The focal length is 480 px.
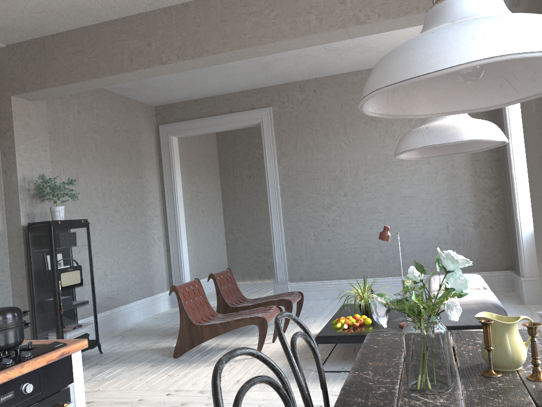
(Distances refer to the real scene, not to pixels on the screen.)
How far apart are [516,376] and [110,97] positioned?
655cm

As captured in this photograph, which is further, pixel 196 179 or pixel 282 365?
pixel 196 179

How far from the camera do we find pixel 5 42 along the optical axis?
16.2ft

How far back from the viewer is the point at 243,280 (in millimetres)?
9966

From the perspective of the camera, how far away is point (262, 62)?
6201 millimetres

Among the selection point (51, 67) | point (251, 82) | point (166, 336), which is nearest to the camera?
point (51, 67)

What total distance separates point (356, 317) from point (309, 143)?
11.6 ft

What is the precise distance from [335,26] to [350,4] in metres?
0.21

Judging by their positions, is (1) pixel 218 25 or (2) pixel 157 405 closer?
(2) pixel 157 405

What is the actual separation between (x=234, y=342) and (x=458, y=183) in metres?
3.70

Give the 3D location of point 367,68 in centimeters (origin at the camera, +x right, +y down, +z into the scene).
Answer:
(139, -195, 682)

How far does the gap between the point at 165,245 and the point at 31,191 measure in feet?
9.74

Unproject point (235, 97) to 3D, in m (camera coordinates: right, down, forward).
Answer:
(-0.55, -1.65, 7.49)

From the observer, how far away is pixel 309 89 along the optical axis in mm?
7118

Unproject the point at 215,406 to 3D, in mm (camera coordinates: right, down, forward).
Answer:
(-136, 496, 1170)

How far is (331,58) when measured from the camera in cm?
626

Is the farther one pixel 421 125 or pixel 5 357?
pixel 5 357

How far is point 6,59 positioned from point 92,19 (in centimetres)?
115

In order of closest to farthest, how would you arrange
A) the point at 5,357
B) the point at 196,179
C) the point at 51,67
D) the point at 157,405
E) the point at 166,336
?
the point at 5,357
the point at 157,405
the point at 51,67
the point at 166,336
the point at 196,179

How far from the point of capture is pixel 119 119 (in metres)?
7.01

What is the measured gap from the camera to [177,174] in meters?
7.87

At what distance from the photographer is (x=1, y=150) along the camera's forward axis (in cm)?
502

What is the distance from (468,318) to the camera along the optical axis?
3.61 metres
